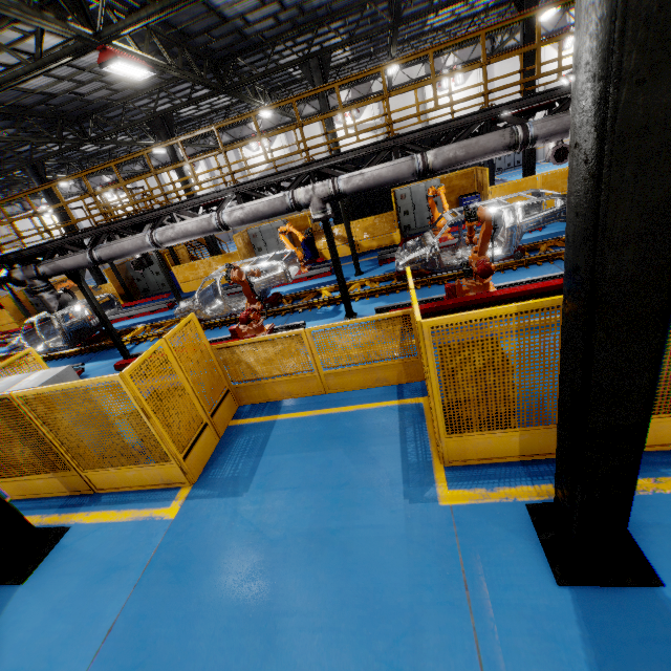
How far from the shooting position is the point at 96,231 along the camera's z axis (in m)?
9.52

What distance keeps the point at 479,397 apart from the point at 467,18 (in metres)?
23.7

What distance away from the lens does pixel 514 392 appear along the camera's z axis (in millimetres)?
4340

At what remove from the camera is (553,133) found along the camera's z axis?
22.0ft

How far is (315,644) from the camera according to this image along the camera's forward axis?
325 cm

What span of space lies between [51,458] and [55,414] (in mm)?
1157

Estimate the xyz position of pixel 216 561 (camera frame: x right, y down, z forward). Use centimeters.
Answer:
(-151, 287, 426)

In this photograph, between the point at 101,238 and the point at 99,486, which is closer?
the point at 99,486

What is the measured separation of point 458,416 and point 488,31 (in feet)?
24.3

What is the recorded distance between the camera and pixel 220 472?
5.63 metres

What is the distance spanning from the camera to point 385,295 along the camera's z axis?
10.7 meters

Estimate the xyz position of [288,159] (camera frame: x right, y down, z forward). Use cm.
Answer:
(-409, -1540, 2942)

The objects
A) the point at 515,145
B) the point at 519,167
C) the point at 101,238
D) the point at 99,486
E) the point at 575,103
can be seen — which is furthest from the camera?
the point at 519,167

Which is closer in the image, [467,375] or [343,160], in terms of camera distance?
[467,375]

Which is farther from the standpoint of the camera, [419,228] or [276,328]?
[419,228]

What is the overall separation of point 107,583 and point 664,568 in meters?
6.22

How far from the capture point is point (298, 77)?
20.3 metres

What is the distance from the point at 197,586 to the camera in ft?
13.2

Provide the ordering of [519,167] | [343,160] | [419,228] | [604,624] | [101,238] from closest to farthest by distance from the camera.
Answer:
[604,624] → [343,160] → [101,238] → [419,228] → [519,167]

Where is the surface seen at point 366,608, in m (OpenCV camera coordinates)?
(0.31, 2.76, 3.39)

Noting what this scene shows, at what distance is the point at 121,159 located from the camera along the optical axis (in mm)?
8547

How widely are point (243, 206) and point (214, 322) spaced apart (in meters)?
5.10

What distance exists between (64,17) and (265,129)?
21923 millimetres
